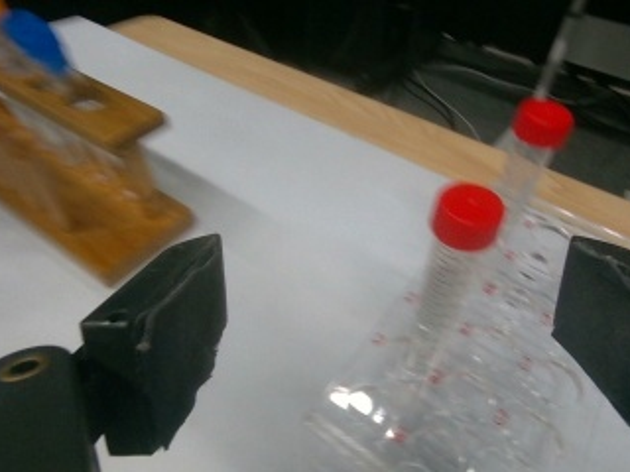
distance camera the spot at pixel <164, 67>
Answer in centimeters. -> It's about 45.4 centimeters away.
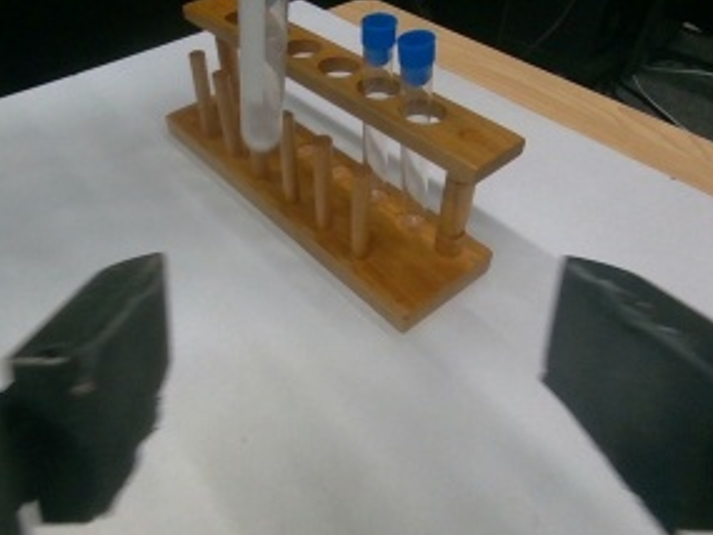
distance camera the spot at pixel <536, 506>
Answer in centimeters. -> It's about 22.3 centimeters away.
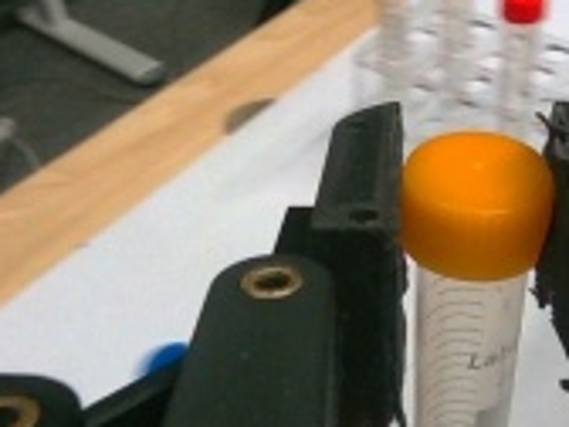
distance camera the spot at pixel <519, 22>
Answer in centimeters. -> It's about 30.7 centimeters away.
